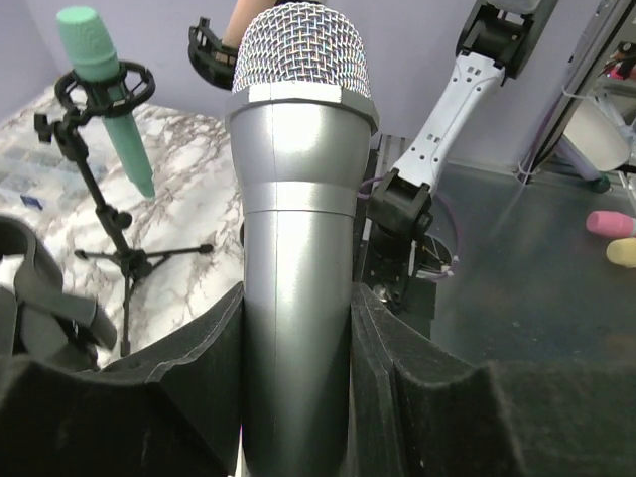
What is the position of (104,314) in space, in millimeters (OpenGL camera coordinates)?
(-111, -39, -203)

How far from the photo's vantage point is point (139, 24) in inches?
30.49

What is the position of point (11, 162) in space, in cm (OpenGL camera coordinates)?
(-54.0, 13.3, -69.3)

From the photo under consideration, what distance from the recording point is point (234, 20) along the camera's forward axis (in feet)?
1.356

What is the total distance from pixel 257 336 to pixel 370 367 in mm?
46

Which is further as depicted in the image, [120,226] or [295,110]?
[120,226]

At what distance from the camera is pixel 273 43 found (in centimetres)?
11.2

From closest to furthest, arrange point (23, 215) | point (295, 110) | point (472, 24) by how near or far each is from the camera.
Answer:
point (295, 110)
point (472, 24)
point (23, 215)

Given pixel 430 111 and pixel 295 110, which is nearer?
pixel 295 110

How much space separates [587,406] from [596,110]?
0.914m

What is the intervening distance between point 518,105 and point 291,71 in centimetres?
73.3

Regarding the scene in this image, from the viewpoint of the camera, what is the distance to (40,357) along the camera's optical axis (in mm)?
178

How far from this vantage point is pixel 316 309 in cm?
11.1

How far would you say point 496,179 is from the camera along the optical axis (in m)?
0.781

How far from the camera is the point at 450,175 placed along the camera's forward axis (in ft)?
2.551

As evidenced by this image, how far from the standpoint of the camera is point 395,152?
0.809m

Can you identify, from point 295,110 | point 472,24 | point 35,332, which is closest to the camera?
point 295,110

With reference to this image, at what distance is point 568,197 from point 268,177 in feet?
2.710

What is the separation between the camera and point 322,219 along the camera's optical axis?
0.369 ft

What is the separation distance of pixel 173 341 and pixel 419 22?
28.46 inches

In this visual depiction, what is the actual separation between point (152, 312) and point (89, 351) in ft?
1.190

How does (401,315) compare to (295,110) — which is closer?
(295,110)

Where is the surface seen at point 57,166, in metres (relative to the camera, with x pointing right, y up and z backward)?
(-0.463, 0.127, -0.700)
